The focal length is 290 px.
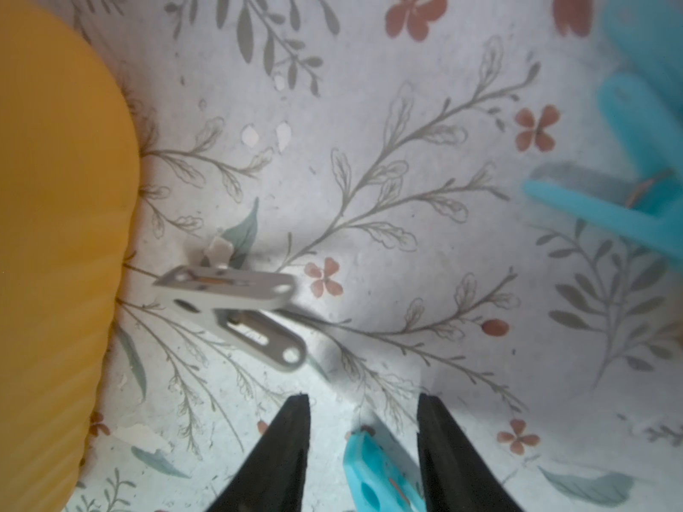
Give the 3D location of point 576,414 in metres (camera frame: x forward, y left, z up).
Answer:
(0.089, -0.077, -0.048)

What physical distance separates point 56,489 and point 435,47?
0.22 meters

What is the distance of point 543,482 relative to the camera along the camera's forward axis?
97mm

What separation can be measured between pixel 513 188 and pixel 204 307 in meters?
0.11

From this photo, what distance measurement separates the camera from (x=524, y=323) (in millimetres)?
87

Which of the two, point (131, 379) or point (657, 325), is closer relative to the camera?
point (657, 325)

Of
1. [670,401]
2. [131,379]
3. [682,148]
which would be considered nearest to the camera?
[682,148]

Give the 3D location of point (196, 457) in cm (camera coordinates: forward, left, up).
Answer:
(13.8, 6.6, -8.6)

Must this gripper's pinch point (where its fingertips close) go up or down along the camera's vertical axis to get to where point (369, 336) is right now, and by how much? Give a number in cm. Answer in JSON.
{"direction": "up", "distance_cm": 2.3}

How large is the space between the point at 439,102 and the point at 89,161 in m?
0.10

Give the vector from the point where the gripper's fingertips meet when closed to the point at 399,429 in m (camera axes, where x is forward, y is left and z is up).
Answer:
(0.011, -0.014, -0.011)

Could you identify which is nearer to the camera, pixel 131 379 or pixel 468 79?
pixel 468 79

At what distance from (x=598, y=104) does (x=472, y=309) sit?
2.46 inches

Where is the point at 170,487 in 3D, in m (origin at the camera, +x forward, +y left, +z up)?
(0.147, 0.082, -0.104)

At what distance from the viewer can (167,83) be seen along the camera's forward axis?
10.1 centimetres

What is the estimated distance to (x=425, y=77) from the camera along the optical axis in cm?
8.0

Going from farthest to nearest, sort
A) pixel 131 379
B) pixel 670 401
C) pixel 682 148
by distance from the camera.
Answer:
pixel 131 379 > pixel 670 401 > pixel 682 148

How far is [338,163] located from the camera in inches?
3.61

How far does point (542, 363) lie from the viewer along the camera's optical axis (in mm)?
88

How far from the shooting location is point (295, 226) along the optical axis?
0.329 feet

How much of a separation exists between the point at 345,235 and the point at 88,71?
8.6 centimetres

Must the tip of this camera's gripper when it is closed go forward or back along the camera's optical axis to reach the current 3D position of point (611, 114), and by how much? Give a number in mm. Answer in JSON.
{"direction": "back", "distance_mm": 26}

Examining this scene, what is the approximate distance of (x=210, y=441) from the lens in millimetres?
133

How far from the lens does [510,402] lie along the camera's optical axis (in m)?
0.09

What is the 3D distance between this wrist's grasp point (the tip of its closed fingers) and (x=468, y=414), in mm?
38

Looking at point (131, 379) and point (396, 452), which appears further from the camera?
point (131, 379)

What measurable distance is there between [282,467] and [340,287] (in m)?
0.05
